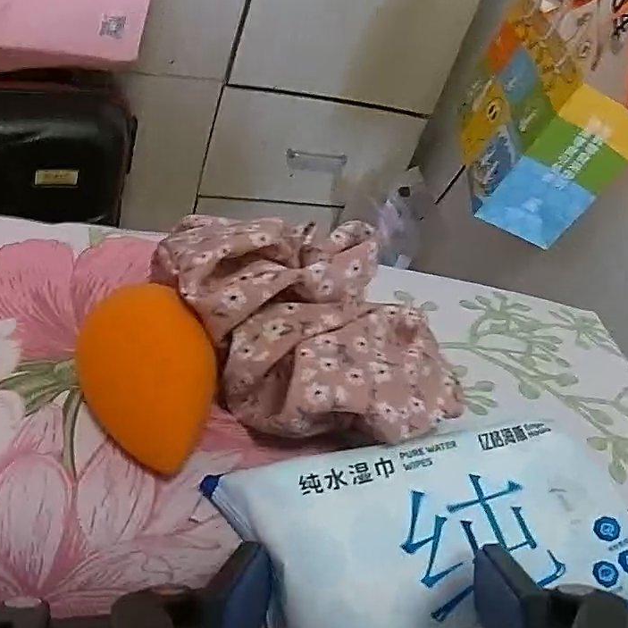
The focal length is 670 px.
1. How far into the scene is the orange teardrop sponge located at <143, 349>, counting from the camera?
About 16.5 centimetres.
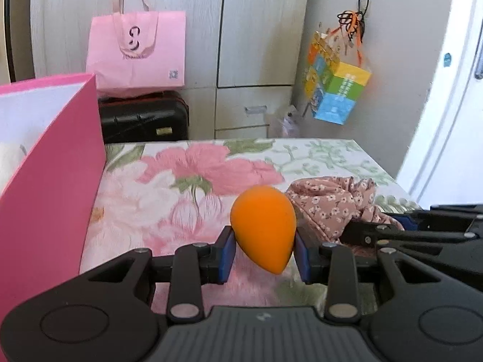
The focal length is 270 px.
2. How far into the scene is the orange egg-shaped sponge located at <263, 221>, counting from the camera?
About 13.8 centimetres.
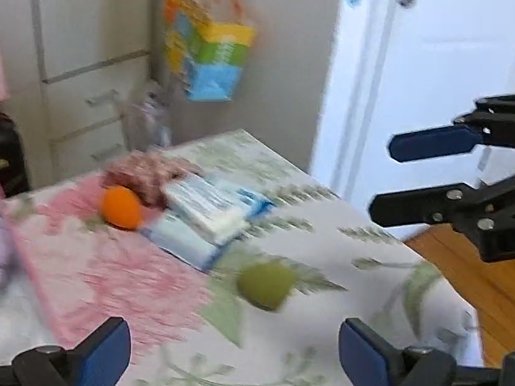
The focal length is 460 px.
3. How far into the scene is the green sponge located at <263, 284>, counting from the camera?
About 41.7 centimetres.
